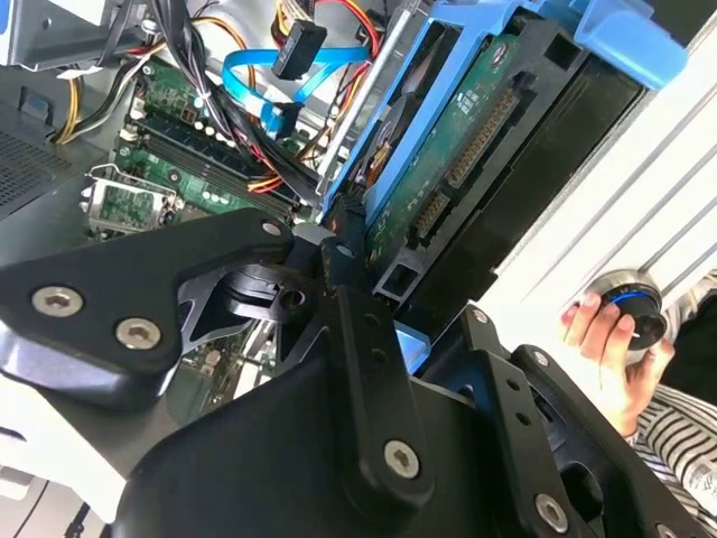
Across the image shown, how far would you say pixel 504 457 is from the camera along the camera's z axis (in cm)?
7.2

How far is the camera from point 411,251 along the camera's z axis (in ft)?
0.381

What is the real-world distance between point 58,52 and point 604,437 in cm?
28.8

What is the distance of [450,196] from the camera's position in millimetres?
110

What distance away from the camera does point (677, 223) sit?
410mm

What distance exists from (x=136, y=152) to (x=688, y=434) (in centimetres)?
81.0

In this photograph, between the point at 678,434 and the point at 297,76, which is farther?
the point at 678,434

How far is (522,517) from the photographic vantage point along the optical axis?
6.3 cm

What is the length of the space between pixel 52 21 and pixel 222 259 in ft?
0.696

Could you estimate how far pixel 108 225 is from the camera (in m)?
0.385

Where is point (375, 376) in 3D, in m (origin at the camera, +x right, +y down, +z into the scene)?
(0.003, 0.018, 0.075)

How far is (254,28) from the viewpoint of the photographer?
0.334 metres

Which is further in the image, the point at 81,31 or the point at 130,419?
the point at 81,31

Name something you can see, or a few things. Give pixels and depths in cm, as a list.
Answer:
- dark plug (300, 48): 17.7 cm
- carrier (444, 105): 12.7 cm

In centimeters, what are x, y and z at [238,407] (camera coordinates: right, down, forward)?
(-1.8, 2.1, 6.6)

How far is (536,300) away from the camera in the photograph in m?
0.458

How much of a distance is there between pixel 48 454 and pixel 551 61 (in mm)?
115

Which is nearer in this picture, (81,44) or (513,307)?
(81,44)
